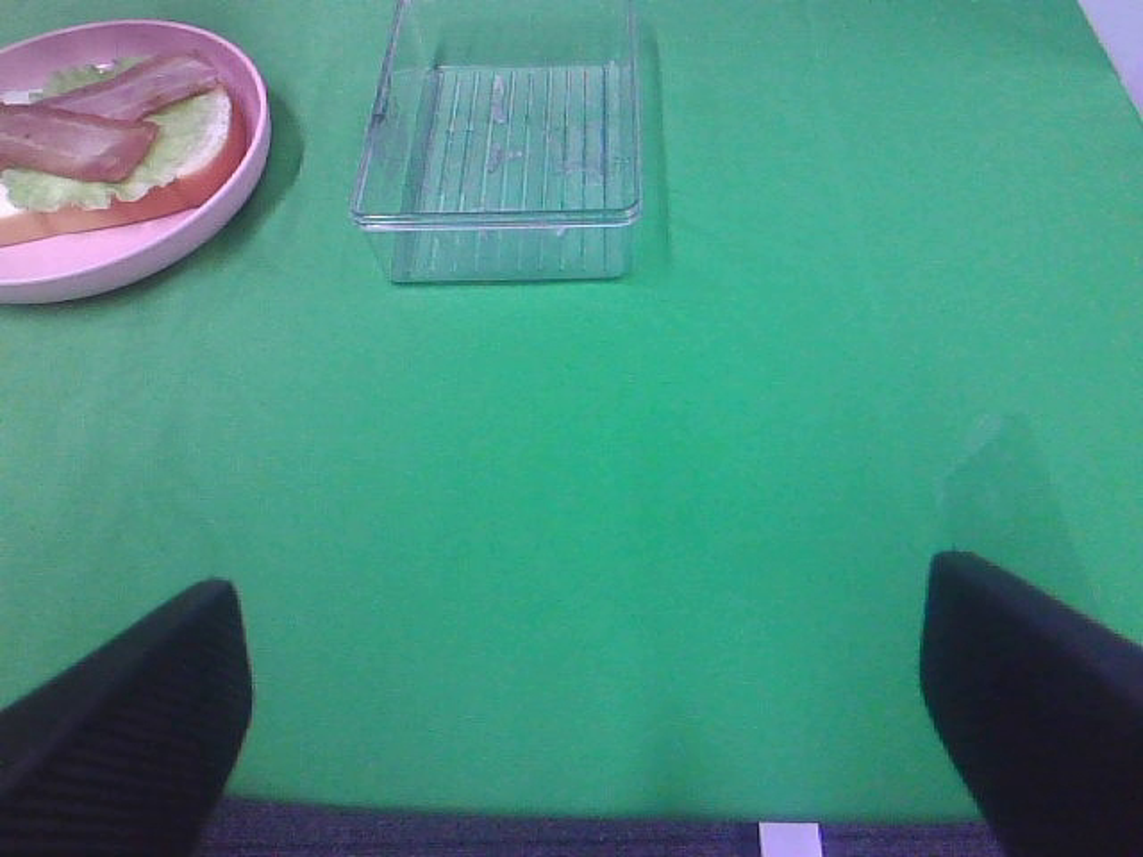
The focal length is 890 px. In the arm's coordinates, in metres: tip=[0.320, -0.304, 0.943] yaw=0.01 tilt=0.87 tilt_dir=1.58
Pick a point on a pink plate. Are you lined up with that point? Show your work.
Pink plate: at (90, 263)
Going straight down, the gripper lands at: (555, 789)
Offset right in the image ~ -0.235 m
Offset up in the image ~ 0.246 m
Image right, in the arm's axes = (cos(yaw), sin(yaw)) = (cos(0.01), sin(0.01)) = (1.000, 0.010)
Image up, in the arm's axes = (-sin(yaw), cos(yaw)) = (-0.010, 1.000)
Move = offset right * image right + offset up * image up = -0.235 * (1.000, 0.010) + 0.246 * (-0.010, 1.000) = (-0.237, 0.244) m
Target = tip + move = (0.320, -0.304) + (-0.237, 0.244) = (0.083, -0.060) m
Length of the move = sqrt((-0.237)**2 + 0.244**2) = 0.340 m
Lined up (within 0.02 m)? 0.340 >= 0.02, so no
